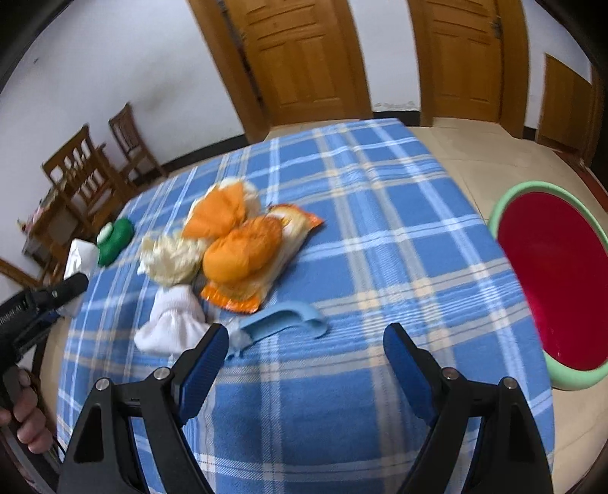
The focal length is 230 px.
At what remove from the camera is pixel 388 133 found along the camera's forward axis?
0.269 metres

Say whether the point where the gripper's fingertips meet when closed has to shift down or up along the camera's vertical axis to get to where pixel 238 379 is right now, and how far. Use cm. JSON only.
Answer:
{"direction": "down", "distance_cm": 3.9}

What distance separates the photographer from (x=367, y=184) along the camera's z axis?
211mm

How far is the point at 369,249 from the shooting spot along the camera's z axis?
0.546 ft

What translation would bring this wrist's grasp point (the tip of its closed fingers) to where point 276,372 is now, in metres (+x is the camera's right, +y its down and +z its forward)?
(-0.019, 0.030, 0.004)

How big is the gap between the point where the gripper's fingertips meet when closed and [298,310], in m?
0.013

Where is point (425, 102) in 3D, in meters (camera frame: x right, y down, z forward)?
(0.841, -1.133, 1.175)

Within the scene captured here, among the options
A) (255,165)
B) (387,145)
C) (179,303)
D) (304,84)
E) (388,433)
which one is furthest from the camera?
(304,84)

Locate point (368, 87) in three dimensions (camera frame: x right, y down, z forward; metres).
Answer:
(0.420, -1.179, 1.183)

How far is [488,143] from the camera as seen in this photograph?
3.539 feet

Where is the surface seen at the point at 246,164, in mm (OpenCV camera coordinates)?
(-84, -143, 306)

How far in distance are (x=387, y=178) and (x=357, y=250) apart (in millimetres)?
96

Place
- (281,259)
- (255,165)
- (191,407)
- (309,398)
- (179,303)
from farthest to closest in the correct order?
(255,165), (281,259), (179,303), (309,398), (191,407)

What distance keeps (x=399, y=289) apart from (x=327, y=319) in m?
0.051

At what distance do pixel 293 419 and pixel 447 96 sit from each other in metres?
2.106

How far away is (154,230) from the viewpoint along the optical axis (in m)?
0.280

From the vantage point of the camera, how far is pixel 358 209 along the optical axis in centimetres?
19.3

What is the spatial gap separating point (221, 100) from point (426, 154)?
1.780 metres

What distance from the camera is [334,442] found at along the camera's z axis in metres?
0.099

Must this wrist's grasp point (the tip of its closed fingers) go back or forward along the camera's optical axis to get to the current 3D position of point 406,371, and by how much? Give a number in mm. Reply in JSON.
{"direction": "back", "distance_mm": 47}

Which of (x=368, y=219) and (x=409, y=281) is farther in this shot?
(x=368, y=219)

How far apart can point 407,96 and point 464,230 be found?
5.319 feet

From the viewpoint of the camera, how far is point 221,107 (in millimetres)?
1426

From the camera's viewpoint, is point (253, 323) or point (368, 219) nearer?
point (253, 323)

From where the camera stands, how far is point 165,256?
15.2 cm

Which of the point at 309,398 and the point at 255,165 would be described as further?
the point at 255,165

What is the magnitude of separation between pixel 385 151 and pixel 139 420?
0.374m
